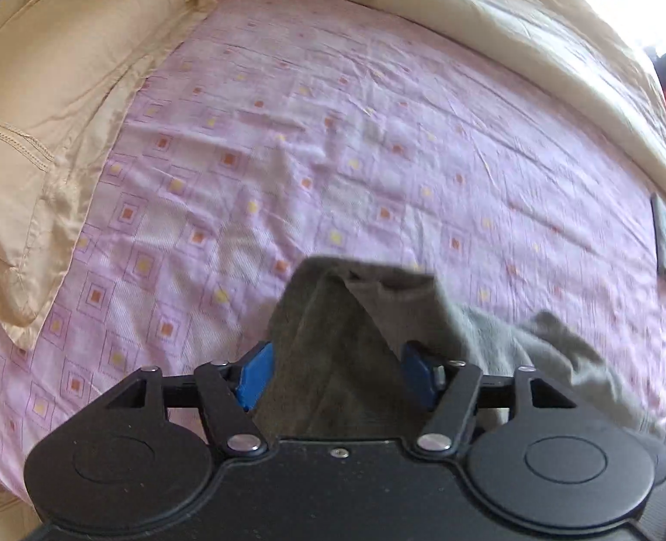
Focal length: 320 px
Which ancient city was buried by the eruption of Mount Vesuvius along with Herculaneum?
Pompeii
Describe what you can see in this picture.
A black gripper with blue-tipped fingers is held over a crumpled grey-green cloth on a pink-purple patterned sheet, with beige bedding around the edges.
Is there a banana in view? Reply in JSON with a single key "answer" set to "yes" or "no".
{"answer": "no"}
distance from camera to the point at x=199, y=16? (Unit: cm) Just the number.
35.6
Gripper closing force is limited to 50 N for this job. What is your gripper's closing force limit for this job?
The closing force limit is 50 N.
Is the point at x=87, y=275 further back in the scene than the point at x=547, y=202? (yes/no)
No
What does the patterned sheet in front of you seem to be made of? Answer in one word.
Fabric
